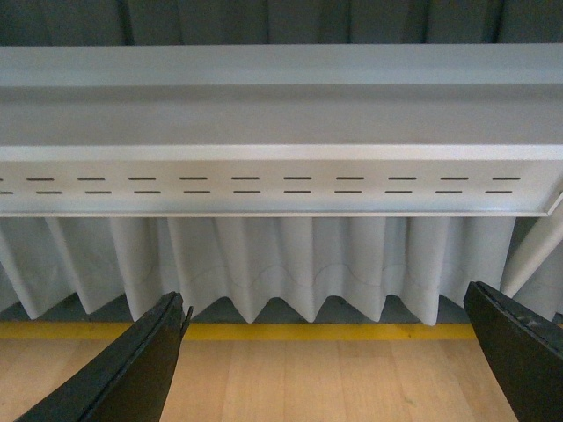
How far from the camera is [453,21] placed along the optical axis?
0.545 metres

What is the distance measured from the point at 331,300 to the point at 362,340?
0.394 ft

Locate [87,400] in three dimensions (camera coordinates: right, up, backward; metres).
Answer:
(-0.034, -0.032, -0.061)

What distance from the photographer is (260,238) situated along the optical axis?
735mm

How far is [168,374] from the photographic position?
87 millimetres

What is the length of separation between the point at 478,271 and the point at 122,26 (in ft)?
2.567

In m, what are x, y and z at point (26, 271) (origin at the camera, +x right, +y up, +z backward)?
(-0.544, -0.119, -0.739)

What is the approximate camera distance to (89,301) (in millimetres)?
770

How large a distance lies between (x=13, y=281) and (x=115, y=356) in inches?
33.69

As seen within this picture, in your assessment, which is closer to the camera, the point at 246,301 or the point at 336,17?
the point at 336,17

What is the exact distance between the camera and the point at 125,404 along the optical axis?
0.227 ft

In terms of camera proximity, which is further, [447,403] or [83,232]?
[83,232]

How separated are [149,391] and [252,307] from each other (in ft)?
2.308

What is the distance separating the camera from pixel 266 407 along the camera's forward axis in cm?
65.1

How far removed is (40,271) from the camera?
762mm

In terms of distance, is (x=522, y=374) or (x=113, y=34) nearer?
(x=522, y=374)

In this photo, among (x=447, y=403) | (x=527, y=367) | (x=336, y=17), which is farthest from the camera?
(x=447, y=403)

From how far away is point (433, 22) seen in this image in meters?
0.538

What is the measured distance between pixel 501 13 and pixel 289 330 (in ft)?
2.322

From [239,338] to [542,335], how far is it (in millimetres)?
759

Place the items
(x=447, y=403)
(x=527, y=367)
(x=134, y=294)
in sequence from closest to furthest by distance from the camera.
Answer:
(x=527, y=367) → (x=447, y=403) → (x=134, y=294)

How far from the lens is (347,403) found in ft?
2.147

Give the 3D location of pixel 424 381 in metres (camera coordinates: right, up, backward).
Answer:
(0.283, -0.330, -0.691)
